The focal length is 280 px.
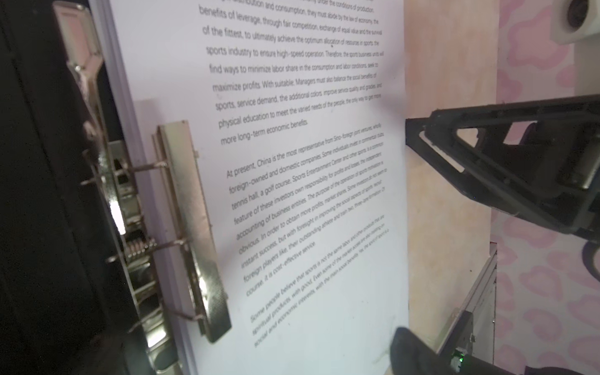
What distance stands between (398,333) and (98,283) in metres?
0.10

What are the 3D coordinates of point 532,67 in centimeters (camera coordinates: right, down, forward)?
(38.5, -19.0, 54.4)

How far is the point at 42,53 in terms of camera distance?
0.219 ft

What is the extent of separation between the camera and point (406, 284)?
0.930 feet

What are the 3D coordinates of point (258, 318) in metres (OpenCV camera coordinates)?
(-0.021, 0.059, 0.135)

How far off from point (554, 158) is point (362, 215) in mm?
99

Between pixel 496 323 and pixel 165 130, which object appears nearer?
pixel 165 130

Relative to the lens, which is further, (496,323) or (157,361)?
(496,323)

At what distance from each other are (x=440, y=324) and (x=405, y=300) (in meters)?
0.14

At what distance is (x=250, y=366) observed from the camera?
13.2 centimetres

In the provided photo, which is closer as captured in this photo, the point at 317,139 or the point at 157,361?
the point at 157,361

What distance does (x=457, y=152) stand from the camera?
17.3cm

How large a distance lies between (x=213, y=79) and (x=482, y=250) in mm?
576

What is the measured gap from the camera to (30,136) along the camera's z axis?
66 millimetres

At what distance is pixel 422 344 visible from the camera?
0.09 m

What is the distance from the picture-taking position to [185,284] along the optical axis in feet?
0.32

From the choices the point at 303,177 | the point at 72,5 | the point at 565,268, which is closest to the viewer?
the point at 72,5

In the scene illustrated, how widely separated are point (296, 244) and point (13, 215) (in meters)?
0.12

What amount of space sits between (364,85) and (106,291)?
0.591 ft

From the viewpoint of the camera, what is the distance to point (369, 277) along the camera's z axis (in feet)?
0.73

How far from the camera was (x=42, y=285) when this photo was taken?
70 mm

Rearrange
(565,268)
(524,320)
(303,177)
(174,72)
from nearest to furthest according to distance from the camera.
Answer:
(174,72) → (303,177) → (565,268) → (524,320)

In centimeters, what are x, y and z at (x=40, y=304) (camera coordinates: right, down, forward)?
(-7.5, 3.2, 7.0)
